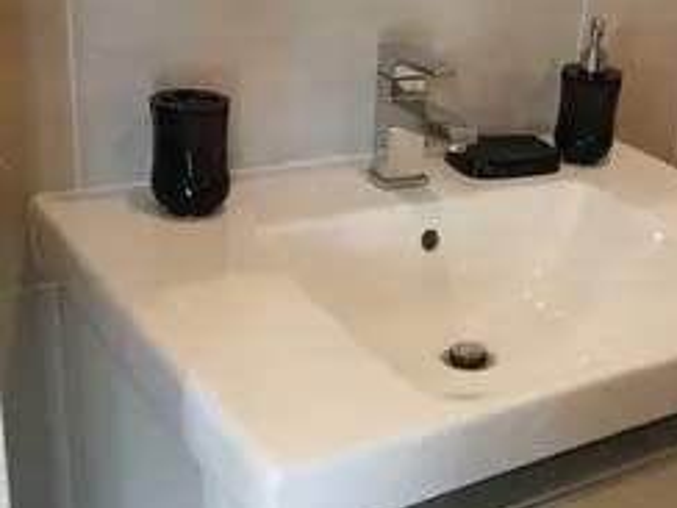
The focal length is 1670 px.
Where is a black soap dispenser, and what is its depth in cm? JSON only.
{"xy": [589, 101], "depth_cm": 161.0}
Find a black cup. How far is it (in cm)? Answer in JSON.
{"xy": [190, 151], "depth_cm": 137.4}
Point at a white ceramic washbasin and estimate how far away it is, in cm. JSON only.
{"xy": [378, 323], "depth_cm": 146.2}
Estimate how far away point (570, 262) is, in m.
1.58
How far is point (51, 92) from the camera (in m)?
1.37
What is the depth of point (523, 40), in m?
1.65
